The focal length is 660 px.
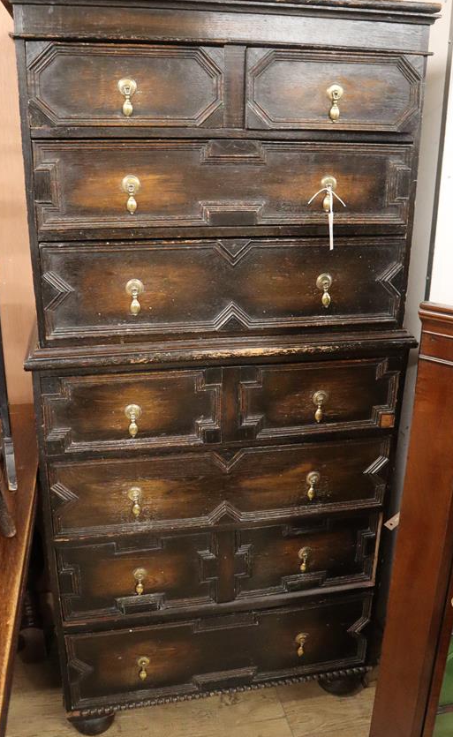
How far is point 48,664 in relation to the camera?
2200 mm

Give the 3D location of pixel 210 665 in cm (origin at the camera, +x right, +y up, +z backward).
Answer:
(-5, -87, -194)

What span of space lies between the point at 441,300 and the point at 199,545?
38.2 inches

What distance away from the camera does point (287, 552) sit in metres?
1.88

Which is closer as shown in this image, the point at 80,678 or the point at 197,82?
the point at 197,82

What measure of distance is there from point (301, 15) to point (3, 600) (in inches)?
57.7

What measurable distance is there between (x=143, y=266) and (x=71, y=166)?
0.27 m

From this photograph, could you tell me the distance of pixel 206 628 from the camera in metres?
1.90

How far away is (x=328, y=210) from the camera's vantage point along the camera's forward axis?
5.28 ft

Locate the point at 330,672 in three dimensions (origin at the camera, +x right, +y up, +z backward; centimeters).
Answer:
(32, -93, -204)

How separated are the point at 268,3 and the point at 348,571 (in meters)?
1.51

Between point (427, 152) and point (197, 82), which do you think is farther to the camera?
point (427, 152)

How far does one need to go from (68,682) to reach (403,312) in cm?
138

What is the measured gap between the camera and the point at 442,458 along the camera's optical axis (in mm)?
1507

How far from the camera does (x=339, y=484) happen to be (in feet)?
6.08

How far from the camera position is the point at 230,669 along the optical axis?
1.96m

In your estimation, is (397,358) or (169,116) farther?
(397,358)

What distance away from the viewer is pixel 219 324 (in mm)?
1638

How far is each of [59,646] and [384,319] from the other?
1.26m

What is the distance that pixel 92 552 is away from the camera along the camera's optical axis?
1.76 metres

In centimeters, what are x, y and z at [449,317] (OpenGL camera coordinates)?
(48, 11, -141)
